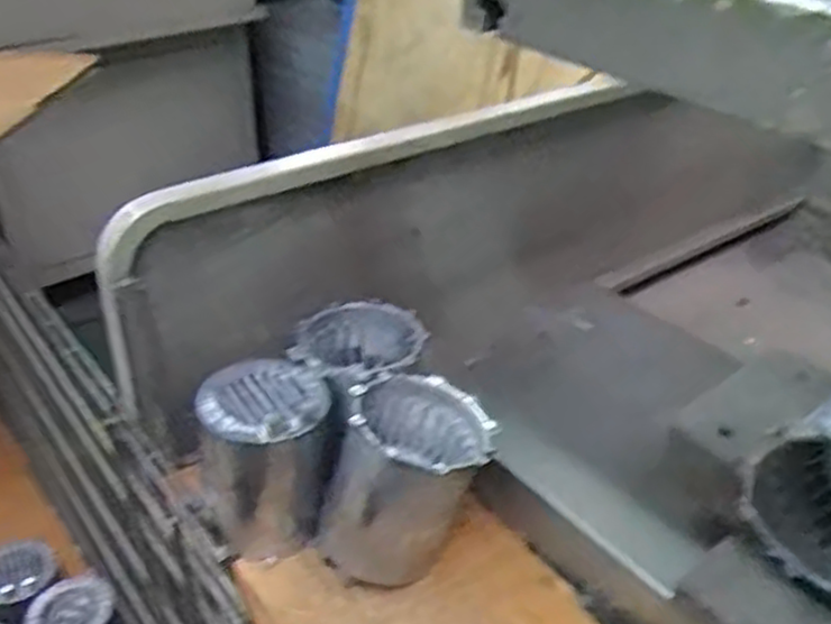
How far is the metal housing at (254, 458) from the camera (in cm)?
56.6
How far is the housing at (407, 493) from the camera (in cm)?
55.5
